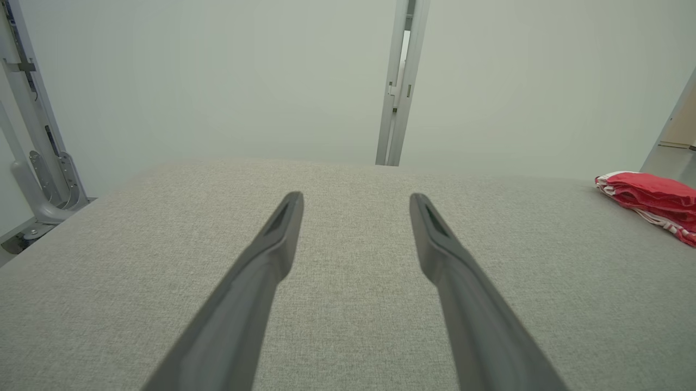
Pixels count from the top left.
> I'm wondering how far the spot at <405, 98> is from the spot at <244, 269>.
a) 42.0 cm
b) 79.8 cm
b
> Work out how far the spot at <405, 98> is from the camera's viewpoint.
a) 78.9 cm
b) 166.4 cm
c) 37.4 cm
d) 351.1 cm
a
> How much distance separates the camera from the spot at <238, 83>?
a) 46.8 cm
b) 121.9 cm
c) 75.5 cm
c
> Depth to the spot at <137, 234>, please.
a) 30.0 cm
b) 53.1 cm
a
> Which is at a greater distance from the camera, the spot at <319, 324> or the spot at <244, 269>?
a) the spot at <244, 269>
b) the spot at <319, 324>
b
